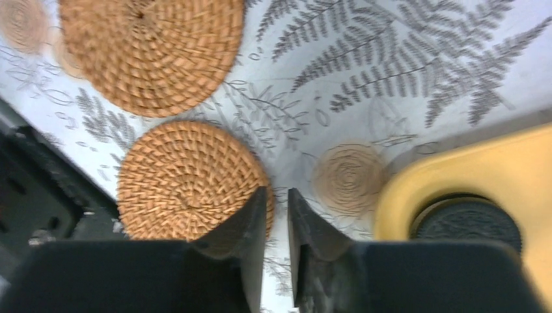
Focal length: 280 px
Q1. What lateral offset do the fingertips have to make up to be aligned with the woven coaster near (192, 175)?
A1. 4.8 cm left

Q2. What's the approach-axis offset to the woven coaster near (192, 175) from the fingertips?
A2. 1.3 cm

